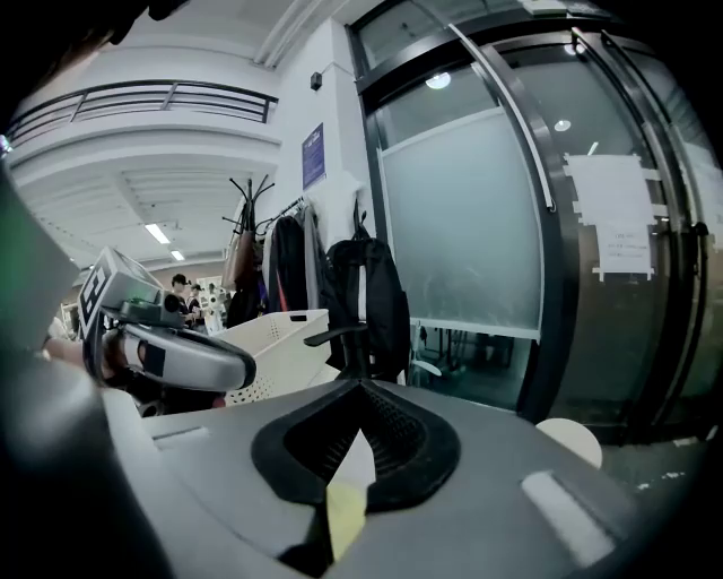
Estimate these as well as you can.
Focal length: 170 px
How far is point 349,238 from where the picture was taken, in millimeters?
707 millimeters
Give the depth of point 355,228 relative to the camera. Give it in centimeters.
71.7 centimeters
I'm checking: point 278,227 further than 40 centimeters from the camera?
yes
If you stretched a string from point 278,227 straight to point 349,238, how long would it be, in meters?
0.401 meters
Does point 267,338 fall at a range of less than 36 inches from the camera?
yes
